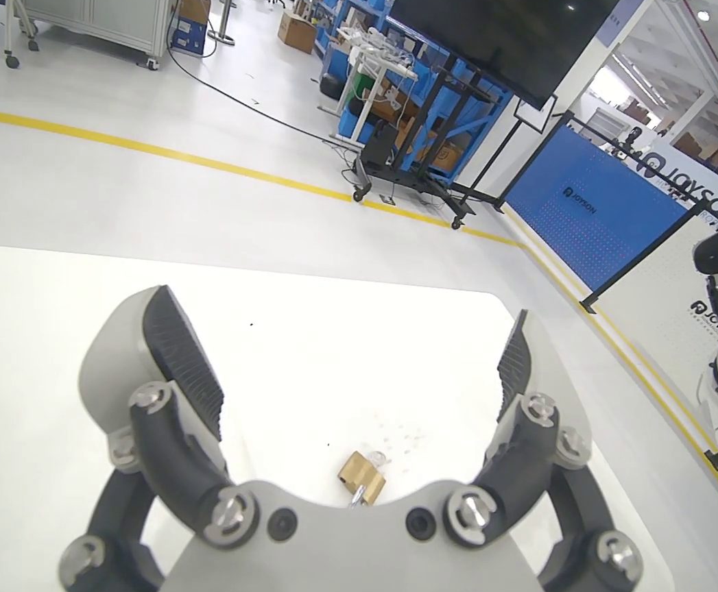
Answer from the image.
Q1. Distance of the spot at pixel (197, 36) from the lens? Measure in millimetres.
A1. 2893 mm

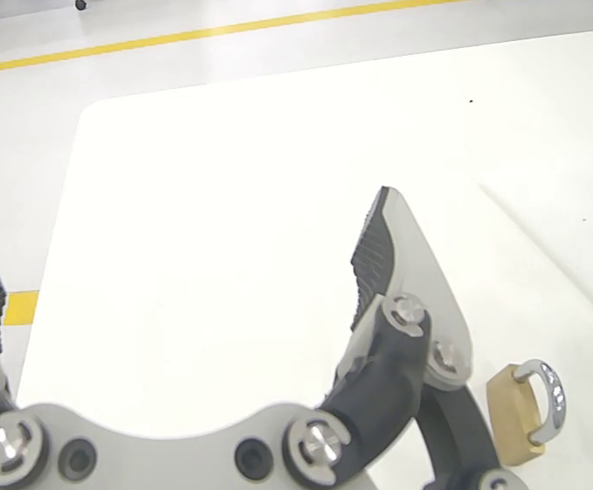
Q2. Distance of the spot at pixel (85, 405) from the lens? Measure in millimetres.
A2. 267 mm

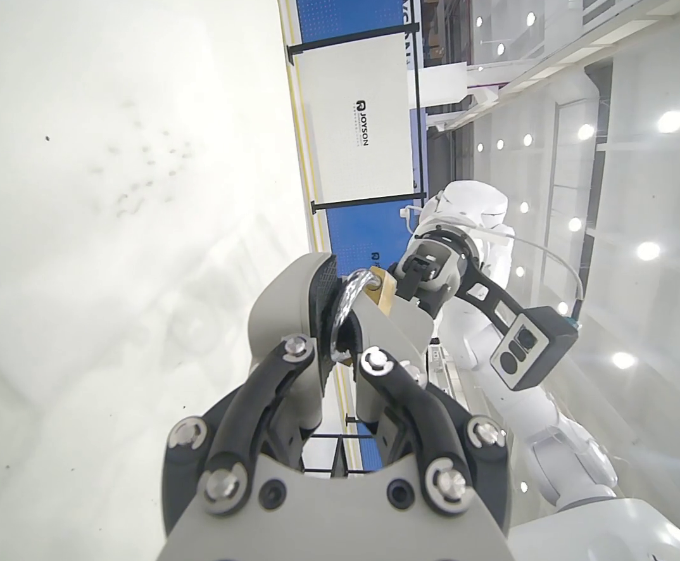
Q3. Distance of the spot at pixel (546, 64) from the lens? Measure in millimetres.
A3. 7647 mm

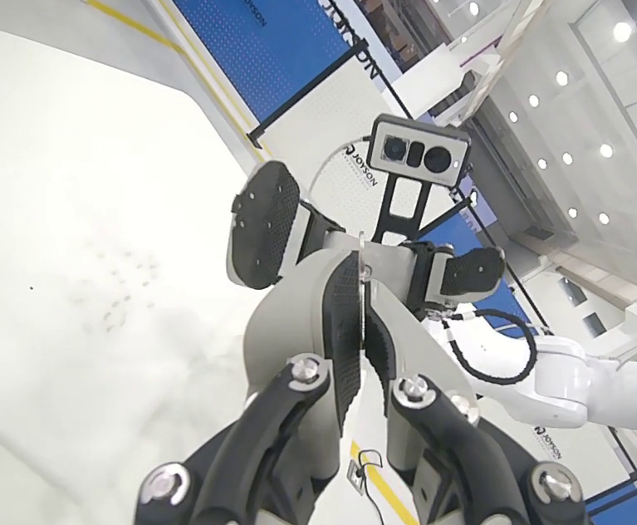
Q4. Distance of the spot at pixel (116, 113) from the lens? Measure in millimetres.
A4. 501 mm

